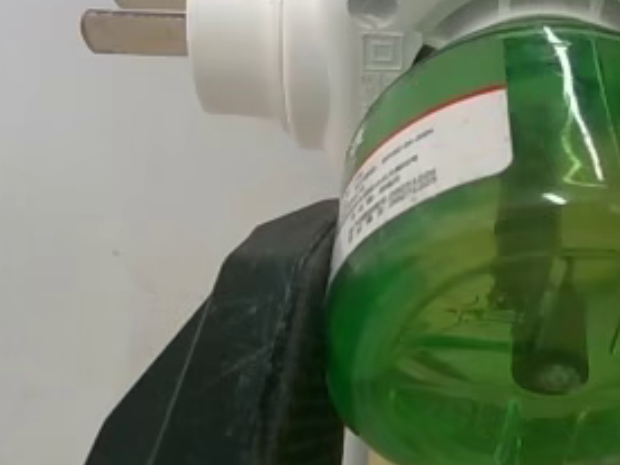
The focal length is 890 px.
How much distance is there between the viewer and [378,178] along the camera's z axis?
0.251ft

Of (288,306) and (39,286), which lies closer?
(288,306)

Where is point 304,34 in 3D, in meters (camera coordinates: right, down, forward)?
(-0.001, -0.023, 0.104)

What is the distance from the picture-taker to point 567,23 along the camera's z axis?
7.9cm

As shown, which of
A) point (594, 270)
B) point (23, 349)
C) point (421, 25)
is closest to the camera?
point (594, 270)

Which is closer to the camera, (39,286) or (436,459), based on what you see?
(436,459)

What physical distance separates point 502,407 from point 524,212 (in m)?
0.02

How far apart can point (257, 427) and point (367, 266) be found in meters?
0.01

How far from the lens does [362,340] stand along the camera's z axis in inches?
2.91

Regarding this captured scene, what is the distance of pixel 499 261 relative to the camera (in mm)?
68

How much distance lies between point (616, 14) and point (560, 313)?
4.0 centimetres

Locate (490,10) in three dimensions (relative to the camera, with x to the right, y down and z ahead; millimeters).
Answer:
(19, -24, 94)

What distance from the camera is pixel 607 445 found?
0.263 feet

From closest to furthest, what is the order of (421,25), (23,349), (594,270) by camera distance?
(594,270) → (421,25) → (23,349)

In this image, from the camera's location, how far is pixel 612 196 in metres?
0.06

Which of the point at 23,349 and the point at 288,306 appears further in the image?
the point at 23,349

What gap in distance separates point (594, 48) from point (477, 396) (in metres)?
0.03

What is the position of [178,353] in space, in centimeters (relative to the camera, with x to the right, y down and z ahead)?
(-1.0, 0.9, 7.1)

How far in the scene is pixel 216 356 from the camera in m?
0.07

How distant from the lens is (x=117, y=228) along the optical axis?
0.49m

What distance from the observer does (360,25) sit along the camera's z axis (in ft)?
0.32

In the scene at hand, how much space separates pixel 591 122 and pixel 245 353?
0.03 m

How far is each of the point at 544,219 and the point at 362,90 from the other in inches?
1.69
